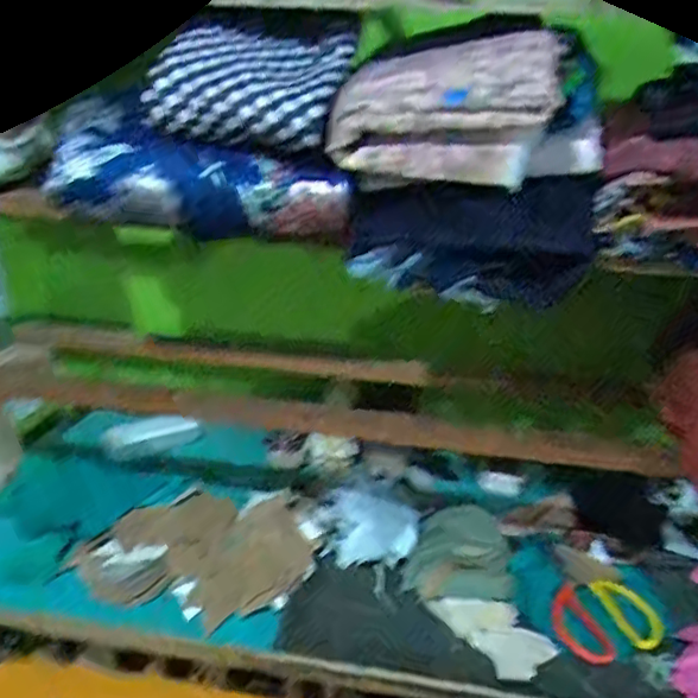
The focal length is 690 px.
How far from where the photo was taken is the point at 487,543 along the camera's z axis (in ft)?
3.016

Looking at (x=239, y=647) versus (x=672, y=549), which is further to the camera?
(x=672, y=549)

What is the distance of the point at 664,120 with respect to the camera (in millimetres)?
666

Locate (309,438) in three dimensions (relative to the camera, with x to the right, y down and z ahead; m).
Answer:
(-0.063, 0.142, 1.096)

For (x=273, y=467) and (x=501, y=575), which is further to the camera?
(x=273, y=467)

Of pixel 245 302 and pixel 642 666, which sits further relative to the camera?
pixel 245 302

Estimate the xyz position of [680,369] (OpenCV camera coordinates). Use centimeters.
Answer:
(35.3, 2.2, 73.7)

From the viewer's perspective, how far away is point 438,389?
3.305 ft

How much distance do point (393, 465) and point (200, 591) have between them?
14.04 inches

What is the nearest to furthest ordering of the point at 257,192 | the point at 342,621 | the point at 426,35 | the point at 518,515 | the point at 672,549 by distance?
1. the point at 257,192
2. the point at 426,35
3. the point at 342,621
4. the point at 672,549
5. the point at 518,515

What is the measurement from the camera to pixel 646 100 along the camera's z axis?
693 mm

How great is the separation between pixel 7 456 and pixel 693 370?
0.921m

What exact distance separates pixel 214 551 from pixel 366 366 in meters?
0.337

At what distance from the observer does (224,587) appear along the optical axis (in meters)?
0.877

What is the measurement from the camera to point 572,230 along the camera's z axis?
2.160 ft

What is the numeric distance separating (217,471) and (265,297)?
0.286m

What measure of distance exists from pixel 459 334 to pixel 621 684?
17.23 inches

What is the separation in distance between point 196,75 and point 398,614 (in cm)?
63.7

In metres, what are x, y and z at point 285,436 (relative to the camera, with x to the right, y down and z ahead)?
(-0.100, 0.137, 1.091)

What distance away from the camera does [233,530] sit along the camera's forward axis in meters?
0.932

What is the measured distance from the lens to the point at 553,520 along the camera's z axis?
1057 millimetres

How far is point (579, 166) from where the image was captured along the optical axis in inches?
24.26

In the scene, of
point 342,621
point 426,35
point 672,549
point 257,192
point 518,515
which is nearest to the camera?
point 257,192
